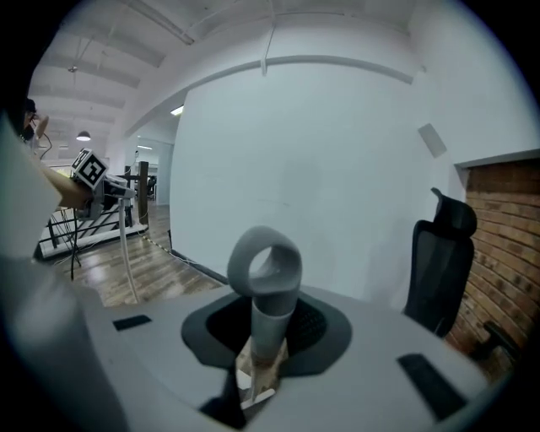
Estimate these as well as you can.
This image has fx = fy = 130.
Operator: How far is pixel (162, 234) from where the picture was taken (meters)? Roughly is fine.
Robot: 1.92
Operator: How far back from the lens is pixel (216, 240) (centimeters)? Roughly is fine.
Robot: 110
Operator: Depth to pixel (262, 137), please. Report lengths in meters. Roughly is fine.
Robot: 0.84
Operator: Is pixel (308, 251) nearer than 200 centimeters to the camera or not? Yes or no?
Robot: Yes
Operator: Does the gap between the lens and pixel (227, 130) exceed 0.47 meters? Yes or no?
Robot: Yes
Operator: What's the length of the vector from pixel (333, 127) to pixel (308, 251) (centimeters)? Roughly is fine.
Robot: 85
